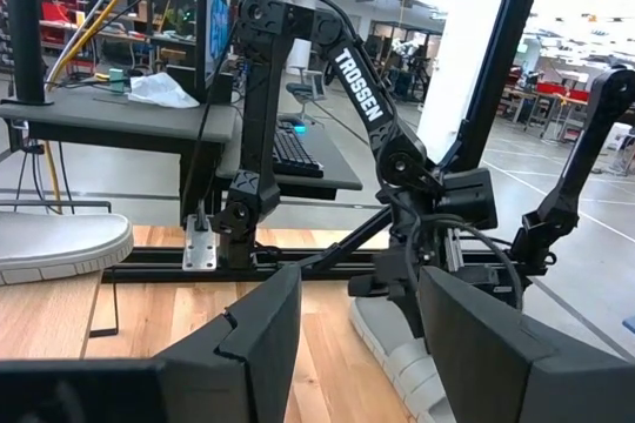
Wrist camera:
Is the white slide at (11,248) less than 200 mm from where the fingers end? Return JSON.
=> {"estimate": false}
